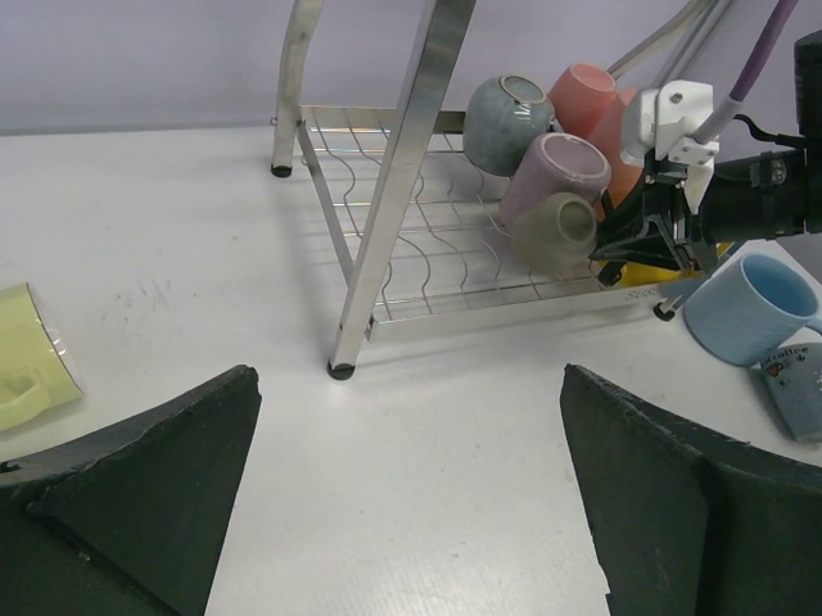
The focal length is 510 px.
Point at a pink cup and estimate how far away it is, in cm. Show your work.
Pixel: (583, 93)
Endpoints: (561, 124), (600, 69)
Size in the image = √((600 - 561)² + (124 - 69)²) = 67 px
Physical size ≈ 7.5 cm
Depth = focal length · physical size / size in the image = 510 · 7.5 / 67 = 57.1 cm
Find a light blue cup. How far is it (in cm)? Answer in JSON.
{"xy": [758, 302], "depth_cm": 50.2}
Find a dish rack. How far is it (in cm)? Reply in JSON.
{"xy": [429, 263], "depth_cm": 53.3}
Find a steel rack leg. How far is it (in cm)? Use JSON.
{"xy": [443, 25], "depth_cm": 21.7}
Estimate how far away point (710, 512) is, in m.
0.074
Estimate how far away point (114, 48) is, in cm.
50.2
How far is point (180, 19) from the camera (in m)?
0.507
